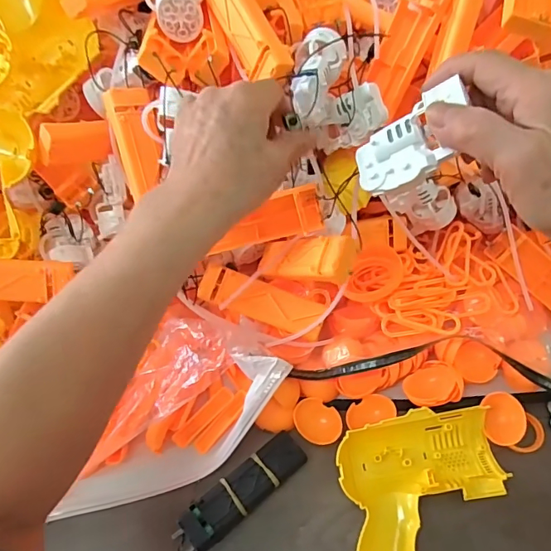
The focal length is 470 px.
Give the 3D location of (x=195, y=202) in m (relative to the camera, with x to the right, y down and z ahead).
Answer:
(-0.044, -0.039, 0.269)

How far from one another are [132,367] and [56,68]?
30.8 cm

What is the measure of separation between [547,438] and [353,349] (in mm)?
181

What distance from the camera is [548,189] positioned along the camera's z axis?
0.726 feet

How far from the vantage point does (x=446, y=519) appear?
0.340 meters

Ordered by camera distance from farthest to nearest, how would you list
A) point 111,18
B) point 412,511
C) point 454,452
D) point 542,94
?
point 111,18, point 454,452, point 412,511, point 542,94

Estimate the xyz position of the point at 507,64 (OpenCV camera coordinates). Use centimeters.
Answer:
(11.7, -10.5, 24.2)

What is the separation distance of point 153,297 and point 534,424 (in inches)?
13.00

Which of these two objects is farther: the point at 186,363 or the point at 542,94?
the point at 186,363

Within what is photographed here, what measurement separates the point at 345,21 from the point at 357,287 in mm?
213

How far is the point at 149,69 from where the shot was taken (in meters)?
0.376

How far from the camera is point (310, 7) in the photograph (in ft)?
1.335

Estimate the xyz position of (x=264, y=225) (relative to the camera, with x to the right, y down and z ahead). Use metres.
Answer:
(-0.008, -0.038, 0.376)

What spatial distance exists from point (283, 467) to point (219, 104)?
269 millimetres

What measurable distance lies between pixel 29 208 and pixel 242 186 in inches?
10.22

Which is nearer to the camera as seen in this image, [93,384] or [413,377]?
[93,384]

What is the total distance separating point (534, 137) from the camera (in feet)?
0.718

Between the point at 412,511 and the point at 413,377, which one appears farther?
the point at 413,377

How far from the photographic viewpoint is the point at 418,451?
0.372 meters

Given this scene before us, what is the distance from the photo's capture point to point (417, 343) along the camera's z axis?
39.0 cm

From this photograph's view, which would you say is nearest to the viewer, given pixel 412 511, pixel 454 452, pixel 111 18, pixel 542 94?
pixel 542 94

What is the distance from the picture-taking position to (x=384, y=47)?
14.92 inches

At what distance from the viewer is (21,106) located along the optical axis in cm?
44.4
